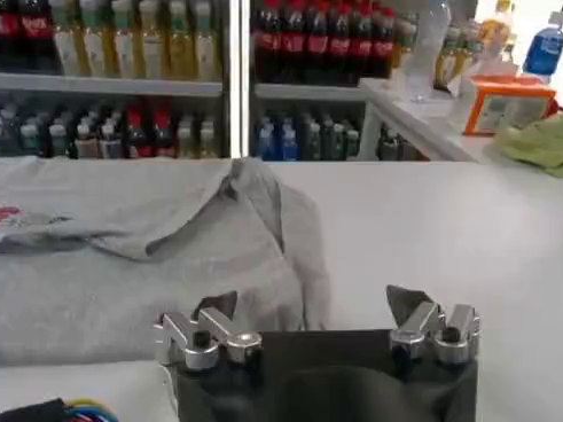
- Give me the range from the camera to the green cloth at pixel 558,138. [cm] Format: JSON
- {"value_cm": 52.2}
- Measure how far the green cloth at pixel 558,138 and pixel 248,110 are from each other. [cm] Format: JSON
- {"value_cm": 77.4}
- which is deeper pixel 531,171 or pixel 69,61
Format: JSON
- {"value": "pixel 69,61"}
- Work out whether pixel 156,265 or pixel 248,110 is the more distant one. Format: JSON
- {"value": "pixel 248,110"}
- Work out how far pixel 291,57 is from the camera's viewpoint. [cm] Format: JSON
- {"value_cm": 114.7}
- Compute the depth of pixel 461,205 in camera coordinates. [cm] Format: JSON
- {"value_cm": 41.7}
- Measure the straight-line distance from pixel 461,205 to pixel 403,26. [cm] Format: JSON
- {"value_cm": 94.3}
